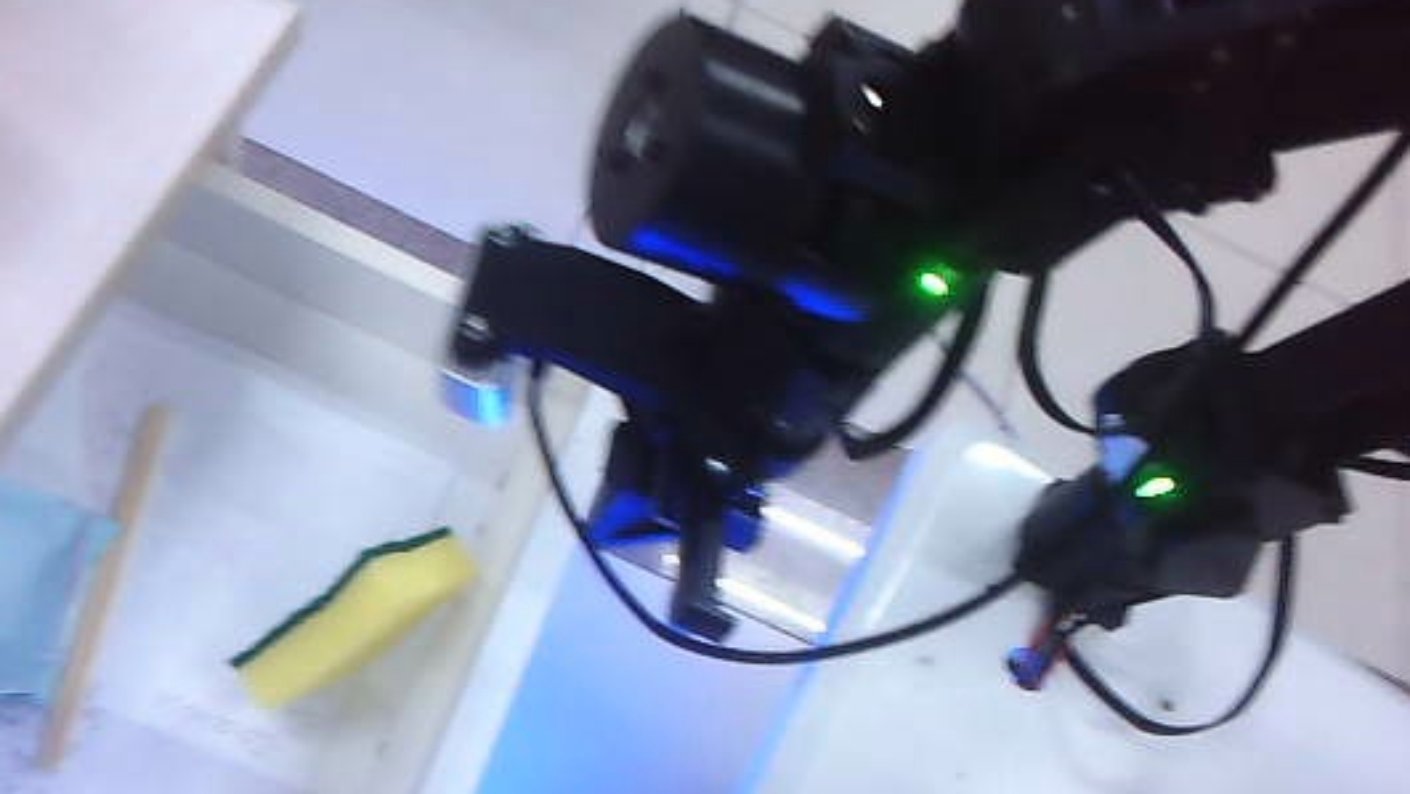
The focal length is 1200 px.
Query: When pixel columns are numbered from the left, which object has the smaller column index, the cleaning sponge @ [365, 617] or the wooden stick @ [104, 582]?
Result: the wooden stick
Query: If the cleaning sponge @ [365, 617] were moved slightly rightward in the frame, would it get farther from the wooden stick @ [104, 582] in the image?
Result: yes
